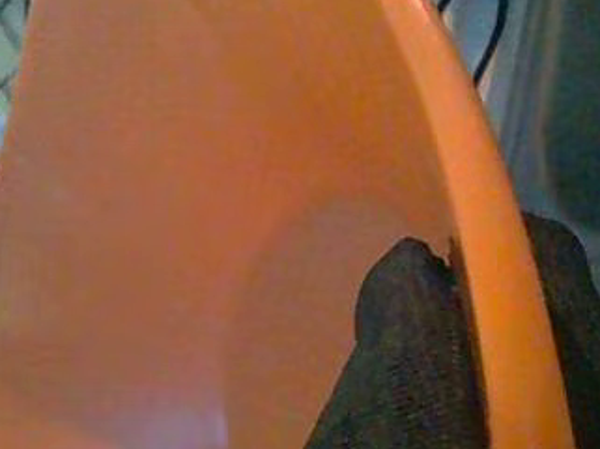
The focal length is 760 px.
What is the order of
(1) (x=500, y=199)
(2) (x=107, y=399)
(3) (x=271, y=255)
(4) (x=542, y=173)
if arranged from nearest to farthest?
(1) (x=500, y=199) < (3) (x=271, y=255) < (2) (x=107, y=399) < (4) (x=542, y=173)

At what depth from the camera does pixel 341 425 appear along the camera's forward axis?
0.210 ft

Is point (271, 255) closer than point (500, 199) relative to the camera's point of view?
No

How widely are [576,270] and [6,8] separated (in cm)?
51.2

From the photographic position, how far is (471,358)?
6.4cm

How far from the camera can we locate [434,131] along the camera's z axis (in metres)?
0.069

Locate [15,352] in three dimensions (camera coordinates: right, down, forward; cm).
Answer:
(-7.6, 3.5, 21.6)

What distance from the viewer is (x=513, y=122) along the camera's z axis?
1.398 feet

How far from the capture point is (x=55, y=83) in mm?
186

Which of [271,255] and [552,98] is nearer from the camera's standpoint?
[271,255]

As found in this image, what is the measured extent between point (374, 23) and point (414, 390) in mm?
40

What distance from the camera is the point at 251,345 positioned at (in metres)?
0.187

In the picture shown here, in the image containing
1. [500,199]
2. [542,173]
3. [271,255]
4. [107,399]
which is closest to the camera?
[500,199]

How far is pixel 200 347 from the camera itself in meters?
0.198

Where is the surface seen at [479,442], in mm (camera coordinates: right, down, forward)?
(14, 18, 59)

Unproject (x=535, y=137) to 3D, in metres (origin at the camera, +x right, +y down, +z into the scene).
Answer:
(0.127, -0.046, 0.396)

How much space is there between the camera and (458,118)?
0.226 feet

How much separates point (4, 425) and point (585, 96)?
0.325 meters

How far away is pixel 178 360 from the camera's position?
0.662ft

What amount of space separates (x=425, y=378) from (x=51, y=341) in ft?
0.559

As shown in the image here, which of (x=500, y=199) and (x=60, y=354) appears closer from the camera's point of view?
(x=500, y=199)

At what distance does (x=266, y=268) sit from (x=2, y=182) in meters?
0.076
